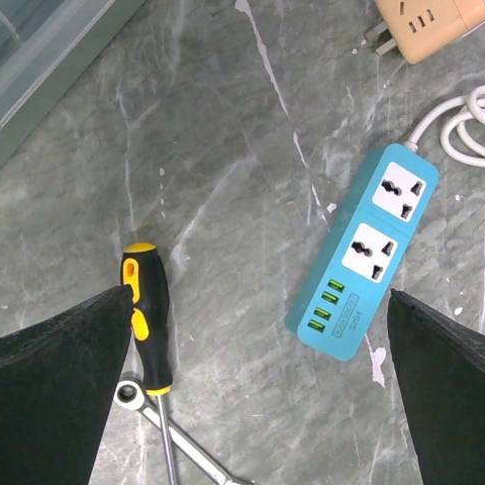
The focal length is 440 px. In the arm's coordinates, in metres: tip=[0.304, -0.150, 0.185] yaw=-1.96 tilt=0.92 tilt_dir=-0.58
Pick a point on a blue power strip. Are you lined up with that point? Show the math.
Blue power strip: pixel (329, 317)
Spot straight below the gripper: (209, 270)
Gap right in the picture ≈ 0.082 m
Gap up in the picture ≈ -0.031 m
Picture right, in the arm's axes = (cos(yaw), sin(yaw)) = (cos(-1.96), sin(-1.96)) = (-0.379, -0.925)
Picture up, in the arm's axes = (-sin(yaw), cos(yaw)) = (0.925, -0.379)
Move = gap right × picture right + gap up × picture up = 0.082 × (-0.379, -0.925) + (-0.031) × (0.925, -0.379) = (-0.060, -0.064) m
Goal = tip + move = (0.304, -0.150) + (-0.060, -0.064) = (0.244, -0.214) m
Distance to move = √((-0.060)² + (-0.064)²) = 0.088 m
Lined up (within 0.02 m)? 0.088 ≥ 0.02, so no
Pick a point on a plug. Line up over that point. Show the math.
Plug: pixel (424, 24)
Spot straight below the gripper: (209, 270)
Gap right in the picture ≈ 0.137 m
Gap up in the picture ≈ 0.171 m
Picture right, in the arm's axes = (cos(yaw), sin(yaw)) = (cos(-1.96), sin(-1.96)) = (-0.379, -0.925)
Picture up, in the arm's axes = (-sin(yaw), cos(yaw)) = (0.925, -0.379)
Move = gap right × picture right + gap up × picture up = 0.137 × (-0.379, -0.925) + 0.171 × (0.925, -0.379) = (0.106, -0.192) m
Goal = tip + move = (0.304, -0.150) + (0.106, -0.192) = (0.410, -0.342) m
Distance to move = √(0.106² + (-0.192)²) = 0.219 m
Already lined up (within 0.02 m)? 0.219 ≥ 0.02, so no
